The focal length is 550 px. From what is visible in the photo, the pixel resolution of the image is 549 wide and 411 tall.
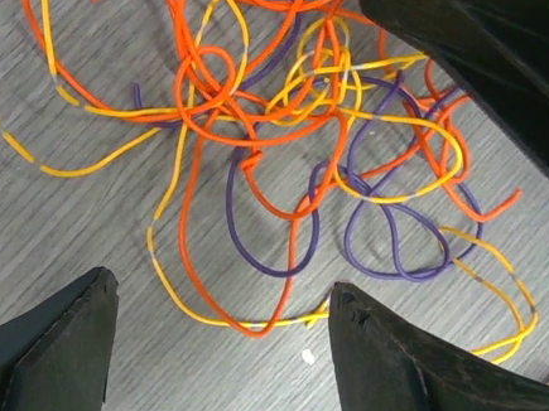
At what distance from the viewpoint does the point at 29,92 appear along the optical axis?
0.508 ft

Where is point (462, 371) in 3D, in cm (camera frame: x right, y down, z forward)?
(2.8, 2.5, 8.2)

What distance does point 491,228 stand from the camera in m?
0.214

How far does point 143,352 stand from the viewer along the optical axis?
6.93 inches

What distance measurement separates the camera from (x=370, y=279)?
20.0 cm

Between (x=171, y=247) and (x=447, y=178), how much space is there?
10.2cm

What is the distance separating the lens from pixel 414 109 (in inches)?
7.65

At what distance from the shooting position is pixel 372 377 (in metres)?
0.101

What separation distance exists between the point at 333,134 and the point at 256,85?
32 millimetres

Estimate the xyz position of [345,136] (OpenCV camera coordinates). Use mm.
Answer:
(23, -23, 183)

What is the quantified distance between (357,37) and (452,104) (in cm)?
4.2

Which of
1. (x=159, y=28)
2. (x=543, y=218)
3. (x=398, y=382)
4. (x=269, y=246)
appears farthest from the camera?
(x=543, y=218)

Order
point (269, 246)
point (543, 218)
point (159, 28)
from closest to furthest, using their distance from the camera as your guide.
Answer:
point (159, 28), point (269, 246), point (543, 218)

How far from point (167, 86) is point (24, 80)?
0.042m

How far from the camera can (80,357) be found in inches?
4.18

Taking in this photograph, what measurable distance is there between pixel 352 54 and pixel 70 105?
9.3 centimetres

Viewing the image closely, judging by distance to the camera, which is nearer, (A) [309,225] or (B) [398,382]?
(B) [398,382]

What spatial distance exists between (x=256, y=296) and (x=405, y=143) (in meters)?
0.075

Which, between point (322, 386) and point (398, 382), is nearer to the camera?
point (398, 382)

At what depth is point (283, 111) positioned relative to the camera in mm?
177

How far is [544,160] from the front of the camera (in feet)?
0.454

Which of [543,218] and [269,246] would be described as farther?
[543,218]

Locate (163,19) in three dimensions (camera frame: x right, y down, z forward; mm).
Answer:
(-34, -56, 165)
